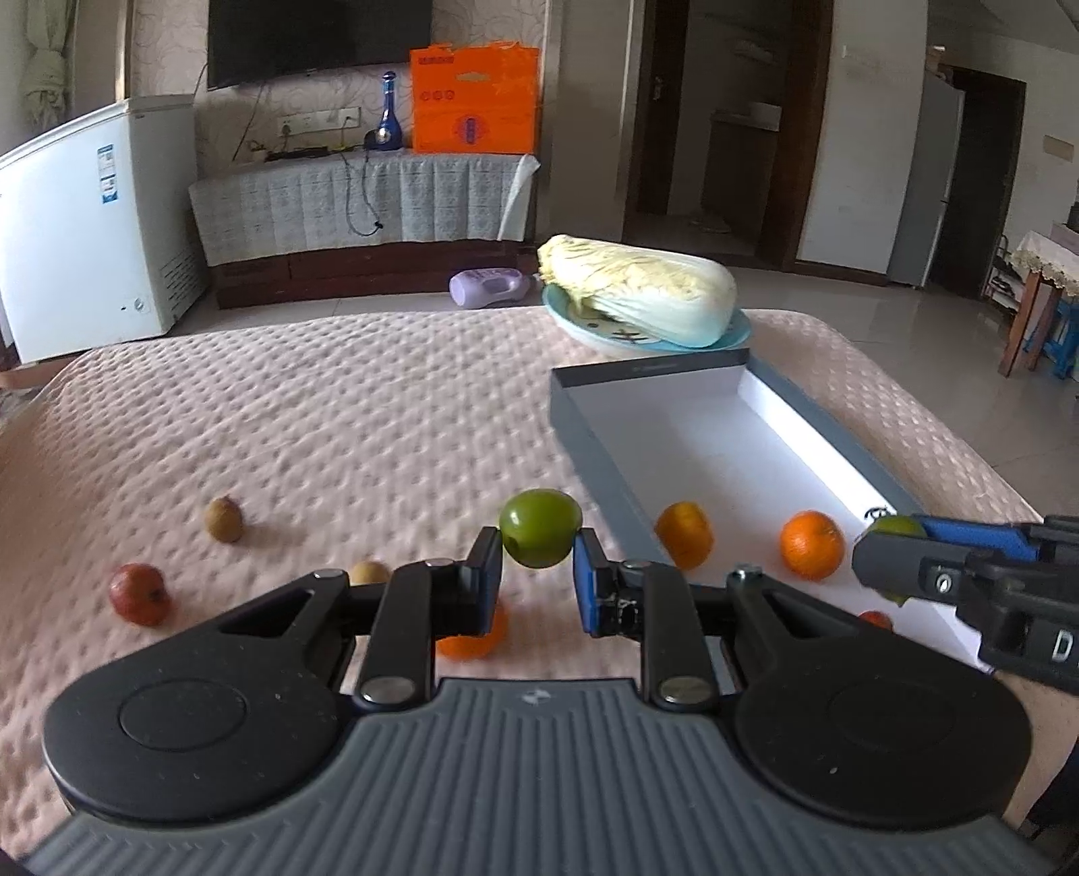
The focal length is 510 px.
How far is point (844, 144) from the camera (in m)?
1.96
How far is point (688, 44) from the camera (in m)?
2.54
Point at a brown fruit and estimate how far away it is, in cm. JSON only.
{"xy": [224, 519], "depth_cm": 23.9}
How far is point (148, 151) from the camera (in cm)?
109.8
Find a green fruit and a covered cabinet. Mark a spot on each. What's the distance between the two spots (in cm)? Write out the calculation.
Green fruit: pixel (540, 536), depth ≈ 15.2 cm
Covered cabinet: pixel (298, 207), depth ≈ 146.1 cm
Difference in the image plane ≈ 111.9 cm
Depth difference = 146.1 - 15.2 = 130.9 cm
Total distance = sqrt(difference in the image plane^2 + depth difference^2) = sqrt(111.9^2 + 130.9^2) = 172.2 cm
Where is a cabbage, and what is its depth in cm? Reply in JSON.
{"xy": [638, 288], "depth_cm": 43.9}
